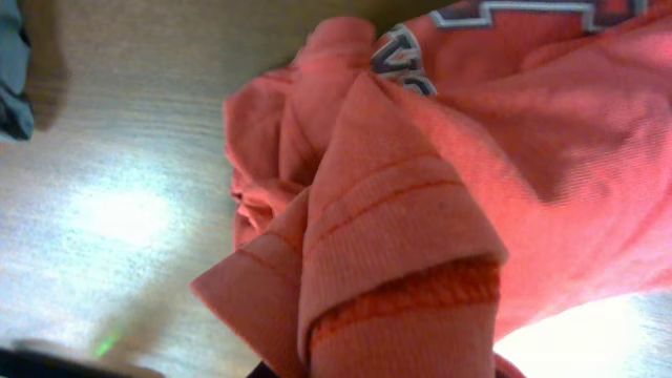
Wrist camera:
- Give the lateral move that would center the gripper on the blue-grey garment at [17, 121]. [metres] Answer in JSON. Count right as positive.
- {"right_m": -0.25}
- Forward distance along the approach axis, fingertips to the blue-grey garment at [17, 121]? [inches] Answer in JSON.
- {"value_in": 7}
